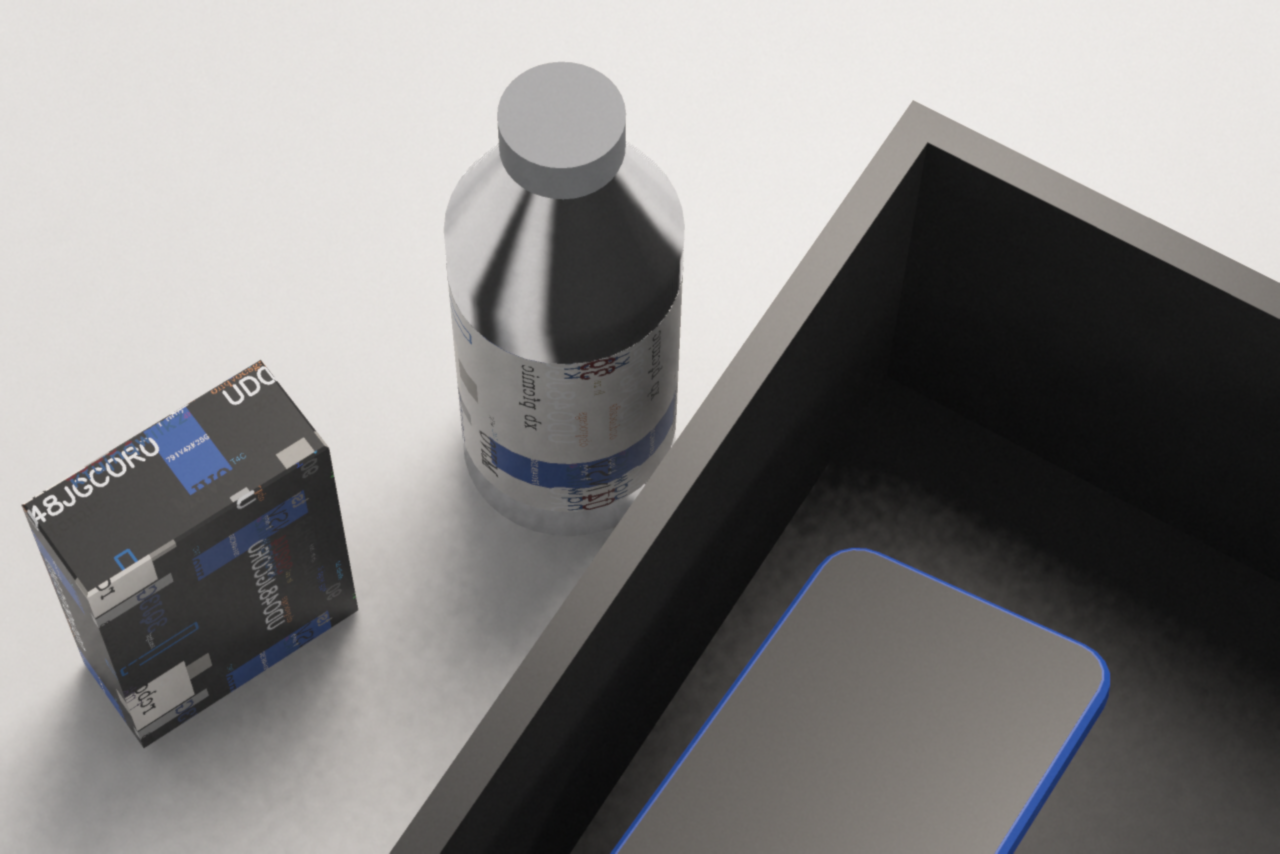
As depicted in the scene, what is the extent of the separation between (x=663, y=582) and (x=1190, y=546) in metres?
0.178

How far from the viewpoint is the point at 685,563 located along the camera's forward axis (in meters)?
0.692

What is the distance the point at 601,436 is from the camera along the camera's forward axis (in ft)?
2.419

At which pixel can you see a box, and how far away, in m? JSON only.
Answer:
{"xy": [198, 551], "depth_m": 0.688}

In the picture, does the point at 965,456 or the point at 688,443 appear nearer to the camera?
the point at 688,443

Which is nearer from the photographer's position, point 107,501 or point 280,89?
point 107,501

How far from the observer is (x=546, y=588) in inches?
30.59

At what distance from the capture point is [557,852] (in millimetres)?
723

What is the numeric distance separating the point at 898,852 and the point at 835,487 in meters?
0.171

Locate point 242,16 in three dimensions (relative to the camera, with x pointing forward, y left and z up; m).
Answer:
(0.869, 0.122, 0.125)

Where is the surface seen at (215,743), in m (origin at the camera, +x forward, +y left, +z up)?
(0.754, 0.113, -0.084)

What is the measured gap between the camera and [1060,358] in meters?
0.749

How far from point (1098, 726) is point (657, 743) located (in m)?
0.117

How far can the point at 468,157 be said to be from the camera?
84.5 centimetres

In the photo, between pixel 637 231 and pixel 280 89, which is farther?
pixel 280 89

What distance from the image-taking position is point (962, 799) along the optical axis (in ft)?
2.119

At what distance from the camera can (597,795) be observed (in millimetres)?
732

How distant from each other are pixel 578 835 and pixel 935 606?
12.0 centimetres
